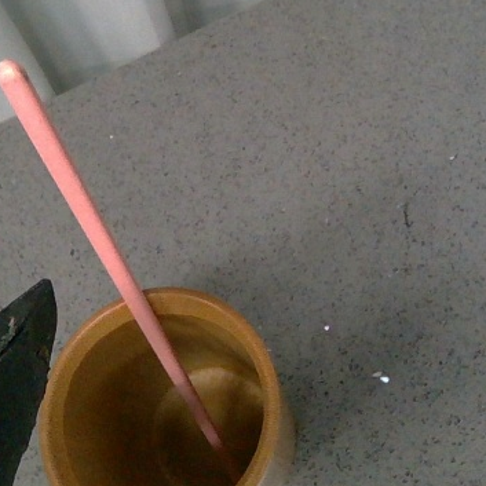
Q: To bring the cup near column 102, row 448 into the middle of the view after focusing on the salmon-pink chopstick near column 13, row 79, should I tell the operator to pan right or left?
A: right
Q: Which way would a fan aimed from the cup near column 102, row 448 at the salmon-pink chopstick near column 13, row 79 push the air, left or right as seen by the camera?
A: left
